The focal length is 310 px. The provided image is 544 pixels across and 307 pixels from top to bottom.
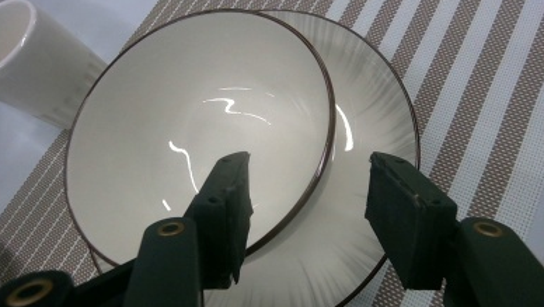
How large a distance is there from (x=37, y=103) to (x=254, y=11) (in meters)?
0.163

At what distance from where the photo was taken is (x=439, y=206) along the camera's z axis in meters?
0.067

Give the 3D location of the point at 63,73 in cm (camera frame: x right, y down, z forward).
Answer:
(-13.4, -5.2, 20.0)

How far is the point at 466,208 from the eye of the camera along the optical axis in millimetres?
150

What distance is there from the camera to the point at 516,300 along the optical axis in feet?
0.154

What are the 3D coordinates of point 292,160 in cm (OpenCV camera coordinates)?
(1.2, 0.4, 18.0)

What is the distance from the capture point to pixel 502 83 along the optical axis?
166 mm

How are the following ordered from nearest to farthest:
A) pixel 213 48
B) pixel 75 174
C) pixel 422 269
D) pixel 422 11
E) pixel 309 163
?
pixel 422 269 < pixel 75 174 < pixel 213 48 < pixel 309 163 < pixel 422 11

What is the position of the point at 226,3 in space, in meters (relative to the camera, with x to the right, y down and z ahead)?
(-0.036, -0.121, 0.246)

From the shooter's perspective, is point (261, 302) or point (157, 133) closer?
point (261, 302)

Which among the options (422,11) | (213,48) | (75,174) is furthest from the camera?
(422,11)

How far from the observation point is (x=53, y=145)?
241 millimetres

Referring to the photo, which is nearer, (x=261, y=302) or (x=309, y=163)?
(x=261, y=302)

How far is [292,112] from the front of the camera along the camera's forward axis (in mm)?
179

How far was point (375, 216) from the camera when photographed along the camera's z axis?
92 mm

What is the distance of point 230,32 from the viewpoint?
14.2cm

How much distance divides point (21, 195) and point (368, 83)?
0.258 metres

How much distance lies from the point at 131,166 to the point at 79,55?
0.108 meters

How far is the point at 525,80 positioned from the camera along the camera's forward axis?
163 millimetres

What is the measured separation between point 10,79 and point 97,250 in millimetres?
138

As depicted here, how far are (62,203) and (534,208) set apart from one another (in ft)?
0.938

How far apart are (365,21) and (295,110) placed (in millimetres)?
85

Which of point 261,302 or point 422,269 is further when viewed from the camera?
point 261,302
